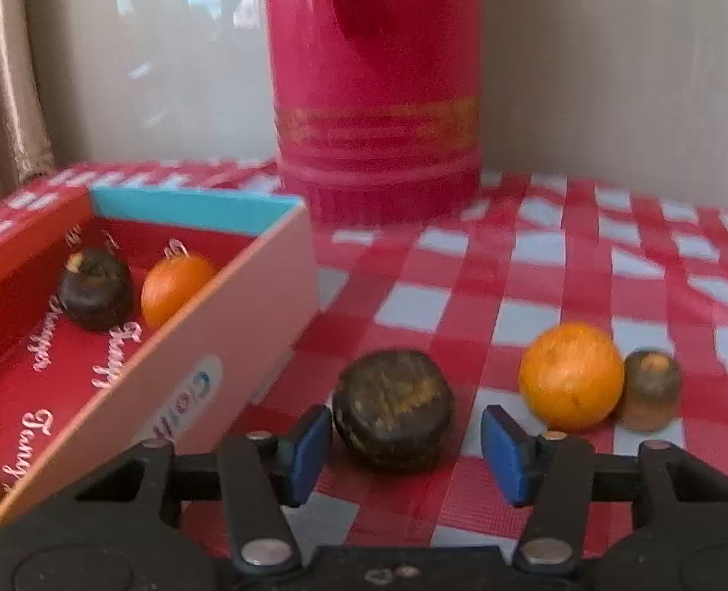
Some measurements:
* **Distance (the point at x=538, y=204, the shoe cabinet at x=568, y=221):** Not visible.
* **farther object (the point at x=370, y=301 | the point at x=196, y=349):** The point at x=370, y=301.
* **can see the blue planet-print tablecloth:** No.
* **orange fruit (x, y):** x=175, y=287
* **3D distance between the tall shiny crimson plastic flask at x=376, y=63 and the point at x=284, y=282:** 138 mm.
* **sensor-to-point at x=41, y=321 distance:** 234 mm.
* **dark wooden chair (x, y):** Not in frame.
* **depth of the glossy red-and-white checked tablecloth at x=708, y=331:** 184 mm.
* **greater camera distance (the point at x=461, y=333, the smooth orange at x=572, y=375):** The point at x=461, y=333.
